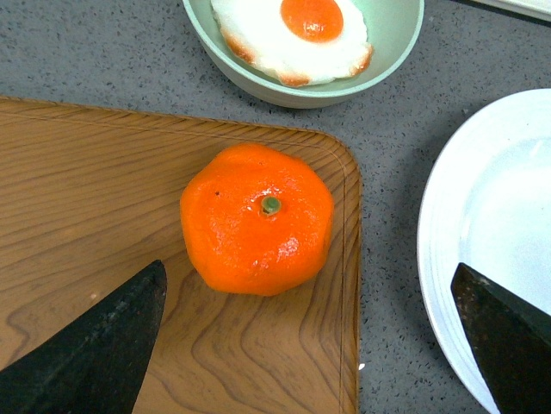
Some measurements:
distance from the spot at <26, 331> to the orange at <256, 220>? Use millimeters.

131 mm

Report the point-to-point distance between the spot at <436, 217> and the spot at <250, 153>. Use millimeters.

118 mm

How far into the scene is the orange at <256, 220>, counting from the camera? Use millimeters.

141 mm

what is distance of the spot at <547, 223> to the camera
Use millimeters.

231 mm

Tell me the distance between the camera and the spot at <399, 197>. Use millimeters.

227 mm

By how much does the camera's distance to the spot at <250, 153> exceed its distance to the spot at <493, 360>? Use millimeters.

67 mm

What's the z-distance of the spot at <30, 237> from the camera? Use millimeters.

177 mm

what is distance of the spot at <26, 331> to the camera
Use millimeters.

168 mm

